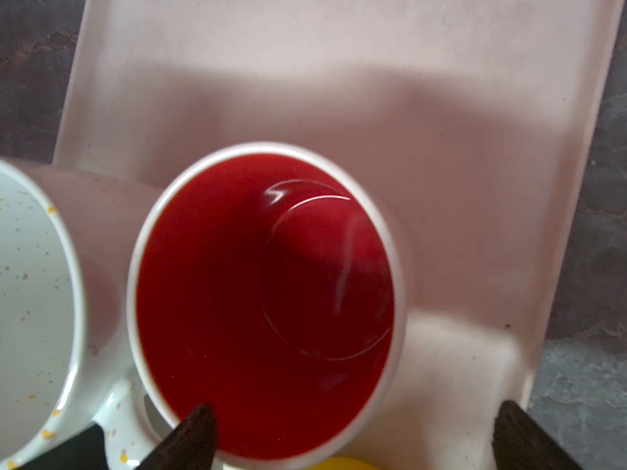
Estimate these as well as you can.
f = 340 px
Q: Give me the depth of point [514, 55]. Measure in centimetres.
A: 14.6cm.
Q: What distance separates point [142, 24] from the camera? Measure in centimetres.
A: 21.4cm.
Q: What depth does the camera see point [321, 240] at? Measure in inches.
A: 6.5in.
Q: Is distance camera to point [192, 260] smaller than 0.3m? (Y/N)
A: Y.
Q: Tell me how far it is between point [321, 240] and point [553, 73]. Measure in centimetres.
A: 12.6cm.
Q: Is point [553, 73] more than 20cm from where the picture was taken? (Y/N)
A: N.
